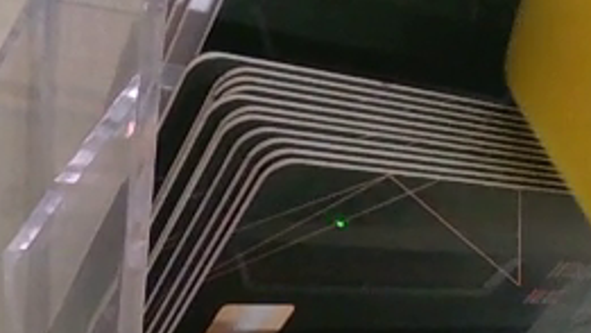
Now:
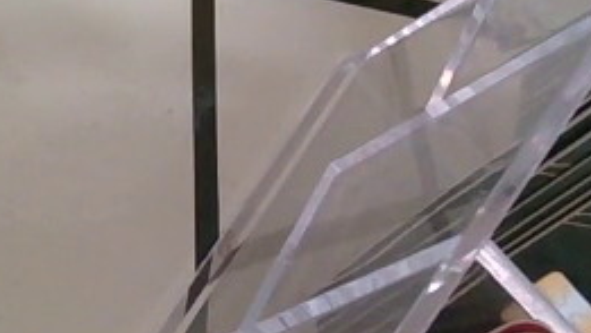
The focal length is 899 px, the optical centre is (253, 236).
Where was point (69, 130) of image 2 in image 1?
out of view
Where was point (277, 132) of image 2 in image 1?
out of view
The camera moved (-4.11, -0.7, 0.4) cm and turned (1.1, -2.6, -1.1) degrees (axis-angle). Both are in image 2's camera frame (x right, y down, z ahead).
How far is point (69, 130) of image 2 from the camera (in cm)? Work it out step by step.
Match in image 1: out of view, so can't triangulate
Depth by eye ≈ 12.1 cm
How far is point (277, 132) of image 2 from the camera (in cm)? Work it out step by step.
Match in image 1: out of view, so can't triangulate
Depth by eye ≈ 13.9 cm
